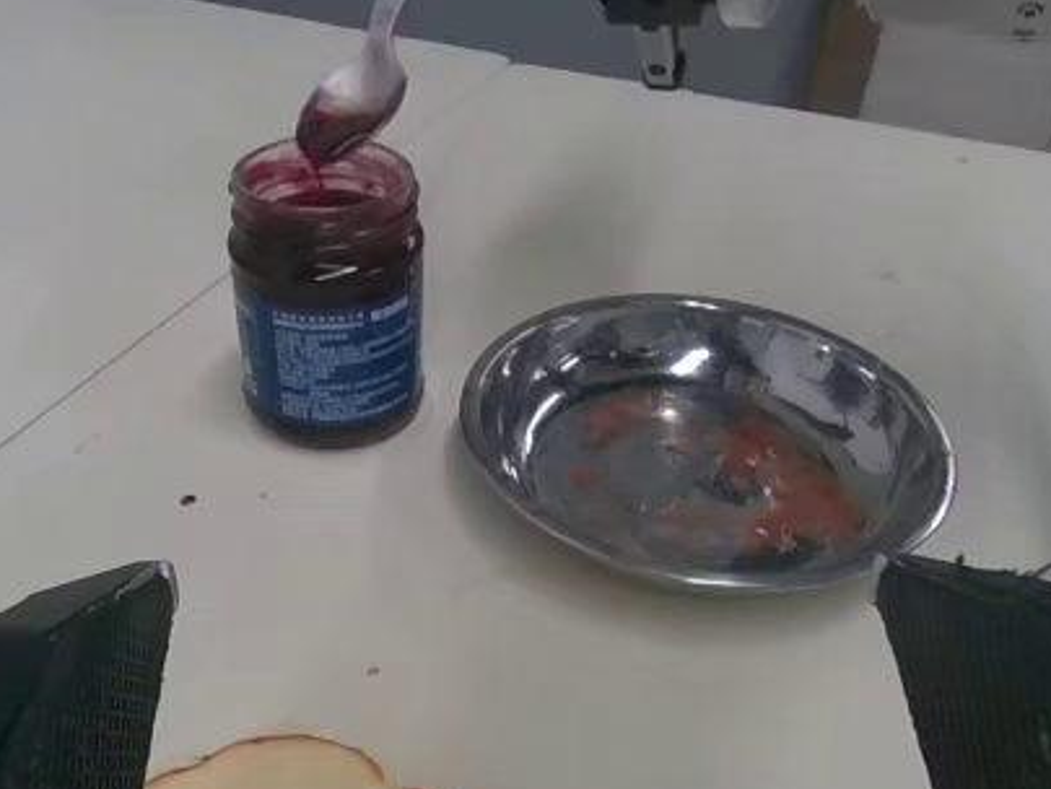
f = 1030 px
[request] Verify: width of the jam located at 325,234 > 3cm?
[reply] yes
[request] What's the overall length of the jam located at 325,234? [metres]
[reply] 0.082m
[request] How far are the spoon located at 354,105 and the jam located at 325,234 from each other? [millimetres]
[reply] 40mm
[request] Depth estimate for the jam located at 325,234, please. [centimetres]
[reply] 27.3cm
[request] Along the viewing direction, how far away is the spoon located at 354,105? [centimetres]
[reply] 28.1cm
